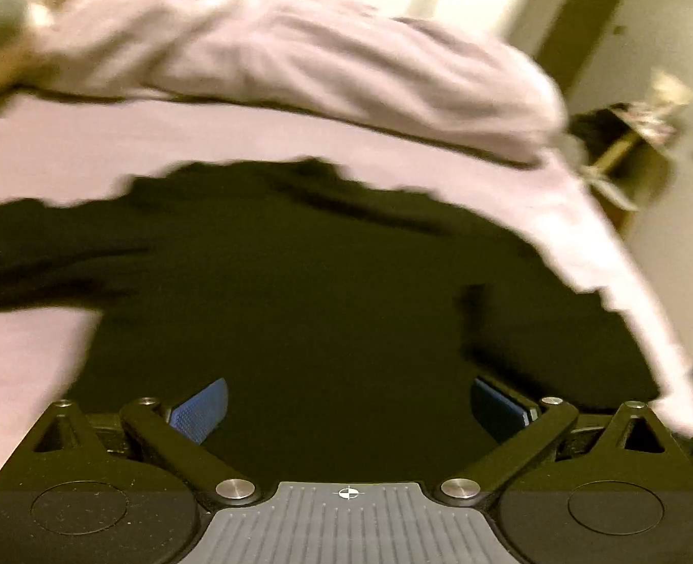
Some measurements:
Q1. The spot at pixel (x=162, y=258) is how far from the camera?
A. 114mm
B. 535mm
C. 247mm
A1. C. 247mm

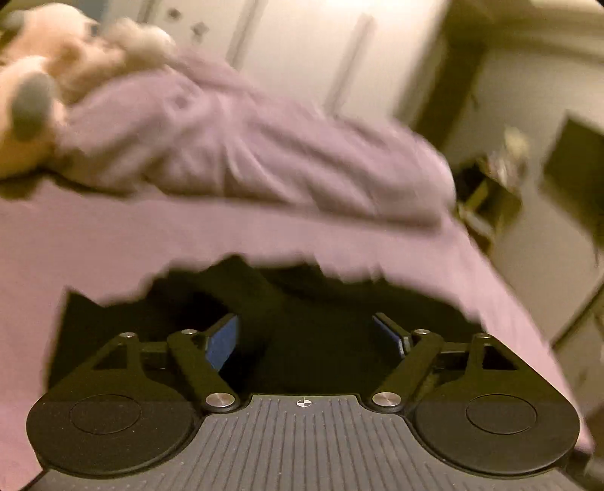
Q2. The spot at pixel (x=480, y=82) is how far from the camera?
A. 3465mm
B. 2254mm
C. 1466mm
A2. B. 2254mm

